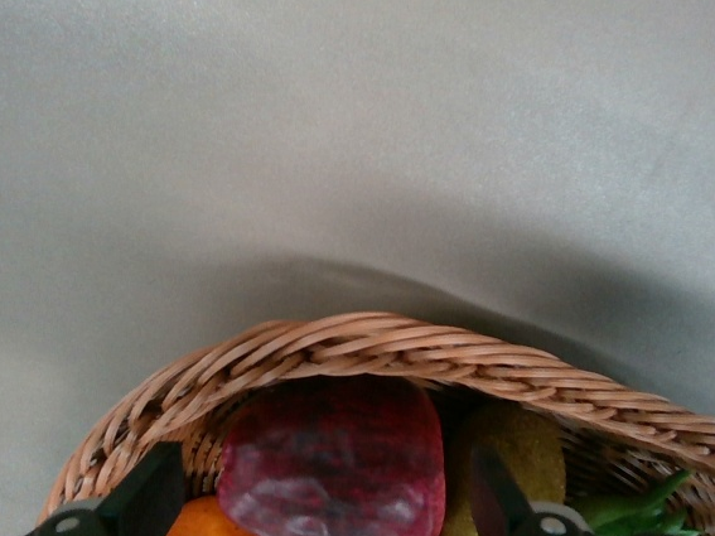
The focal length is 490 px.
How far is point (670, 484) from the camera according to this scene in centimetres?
20.0

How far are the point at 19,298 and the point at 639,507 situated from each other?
277 millimetres

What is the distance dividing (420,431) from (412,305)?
0.065 meters

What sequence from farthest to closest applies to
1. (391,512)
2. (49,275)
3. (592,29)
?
(49,275), (592,29), (391,512)

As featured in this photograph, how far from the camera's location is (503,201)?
7.96 inches

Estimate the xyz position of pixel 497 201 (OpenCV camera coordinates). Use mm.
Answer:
(58, -27, 202)

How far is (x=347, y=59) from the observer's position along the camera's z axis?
0.608ft

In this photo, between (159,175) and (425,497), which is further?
(159,175)

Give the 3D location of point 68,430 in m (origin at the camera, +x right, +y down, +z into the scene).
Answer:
(-0.139, 0.078, 0.231)

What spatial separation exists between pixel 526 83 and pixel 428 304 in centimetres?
9.6

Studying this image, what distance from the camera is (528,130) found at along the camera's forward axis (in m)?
0.194

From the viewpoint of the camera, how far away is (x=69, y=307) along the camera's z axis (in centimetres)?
21.2

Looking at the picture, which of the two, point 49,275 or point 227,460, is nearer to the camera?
point 227,460

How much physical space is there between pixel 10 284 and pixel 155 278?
6.3cm

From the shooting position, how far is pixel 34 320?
0.214m

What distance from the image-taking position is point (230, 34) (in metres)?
0.182

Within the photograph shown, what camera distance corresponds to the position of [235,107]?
189 millimetres
